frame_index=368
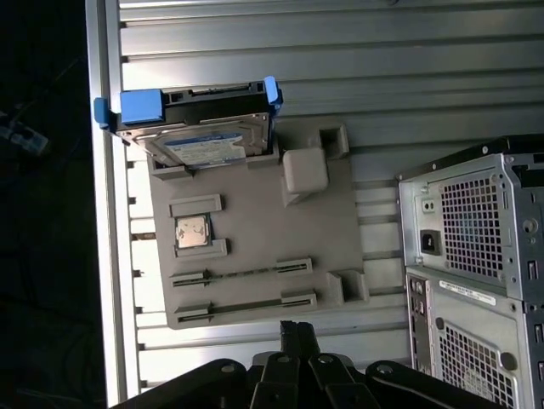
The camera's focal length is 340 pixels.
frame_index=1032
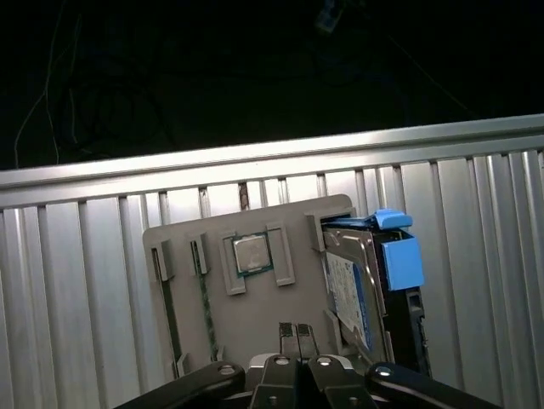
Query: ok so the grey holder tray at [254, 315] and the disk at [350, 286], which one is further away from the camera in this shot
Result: The grey holder tray.
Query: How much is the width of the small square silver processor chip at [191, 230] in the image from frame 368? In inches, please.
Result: 1.3 inches.
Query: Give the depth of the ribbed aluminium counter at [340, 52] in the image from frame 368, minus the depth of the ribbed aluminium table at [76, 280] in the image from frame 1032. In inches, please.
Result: 2.1 inches.
